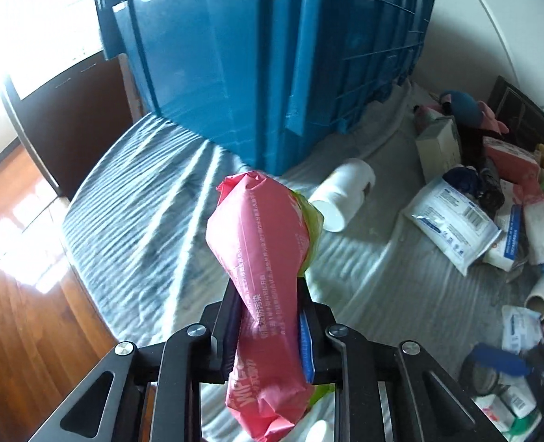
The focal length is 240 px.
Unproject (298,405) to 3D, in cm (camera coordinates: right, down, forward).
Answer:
(1.1, 7.4, 7.7)

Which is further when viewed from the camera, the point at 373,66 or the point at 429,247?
the point at 429,247

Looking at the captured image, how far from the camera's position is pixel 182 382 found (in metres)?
0.052

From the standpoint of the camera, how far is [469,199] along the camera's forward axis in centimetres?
22.2

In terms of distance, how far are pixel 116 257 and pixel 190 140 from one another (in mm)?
198

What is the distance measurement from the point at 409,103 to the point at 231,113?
0.437 m

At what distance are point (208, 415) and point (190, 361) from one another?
0.453ft

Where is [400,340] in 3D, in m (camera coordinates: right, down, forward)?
(0.117, 0.108, 0.178)

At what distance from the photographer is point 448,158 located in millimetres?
261

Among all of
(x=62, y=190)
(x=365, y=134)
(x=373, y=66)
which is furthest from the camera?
(x=62, y=190)

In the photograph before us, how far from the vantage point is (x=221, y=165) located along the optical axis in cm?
29.3

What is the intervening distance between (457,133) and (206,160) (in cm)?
40.8

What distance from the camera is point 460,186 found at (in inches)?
9.31

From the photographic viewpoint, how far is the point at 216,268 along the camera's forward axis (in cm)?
21.7

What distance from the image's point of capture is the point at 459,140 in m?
0.306

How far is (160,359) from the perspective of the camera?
65mm

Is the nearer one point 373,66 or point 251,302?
point 251,302

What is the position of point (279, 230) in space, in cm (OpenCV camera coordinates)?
(0.3, 0.3, 9.2)

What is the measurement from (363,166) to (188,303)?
21.8cm

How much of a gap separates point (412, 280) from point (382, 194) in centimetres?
11.3

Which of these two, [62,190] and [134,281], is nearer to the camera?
[134,281]

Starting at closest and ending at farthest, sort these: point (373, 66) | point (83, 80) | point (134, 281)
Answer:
point (373, 66)
point (134, 281)
point (83, 80)

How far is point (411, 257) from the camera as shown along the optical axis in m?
0.227
